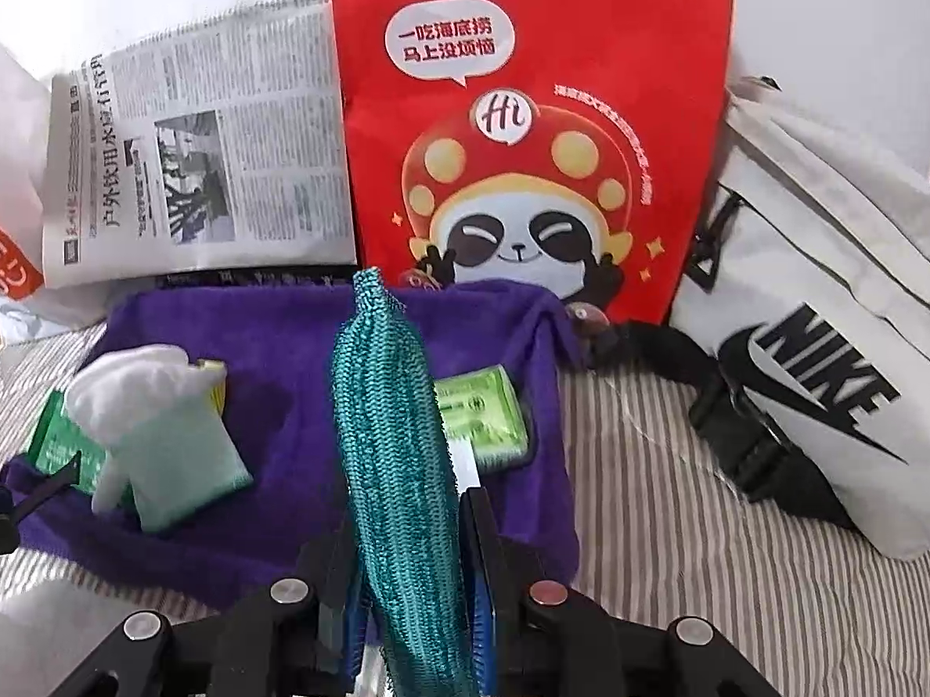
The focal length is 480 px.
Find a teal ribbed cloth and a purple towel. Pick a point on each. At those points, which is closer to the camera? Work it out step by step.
Teal ribbed cloth: pixel (393, 447), depth ≈ 7.9 cm
Purple towel: pixel (272, 334), depth ≈ 34.0 cm
Compare the depths: 7.9 < 34.0
Answer: teal ribbed cloth
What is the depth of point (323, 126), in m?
0.28
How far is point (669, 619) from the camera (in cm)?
19.5
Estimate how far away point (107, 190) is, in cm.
31.1
